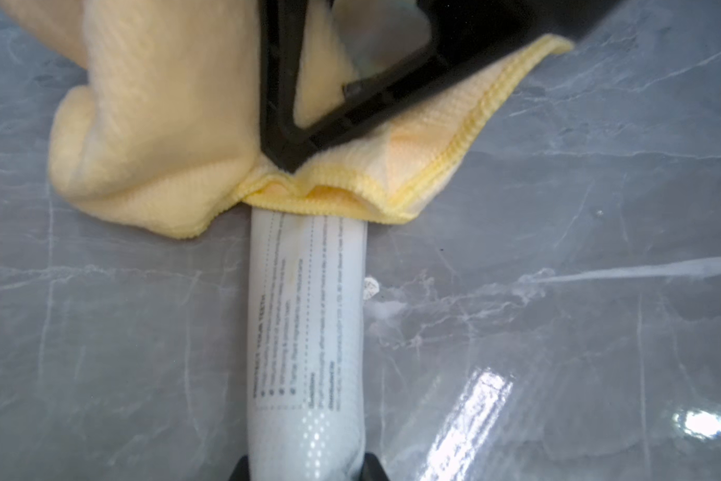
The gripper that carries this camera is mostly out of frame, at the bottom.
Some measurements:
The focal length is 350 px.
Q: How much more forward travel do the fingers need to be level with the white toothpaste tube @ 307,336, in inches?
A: 0.5 inches from the fingertips.
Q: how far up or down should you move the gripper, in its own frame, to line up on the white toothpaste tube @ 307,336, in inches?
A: Go 1.3 inches up.
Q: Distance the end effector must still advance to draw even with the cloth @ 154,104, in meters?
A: Approximately 0.026 meters.
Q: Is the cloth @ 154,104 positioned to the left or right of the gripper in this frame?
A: From what I can see, left.
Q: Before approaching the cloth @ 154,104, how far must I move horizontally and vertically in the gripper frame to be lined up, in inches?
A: Move 1.4 inches left and 3.3 inches up.
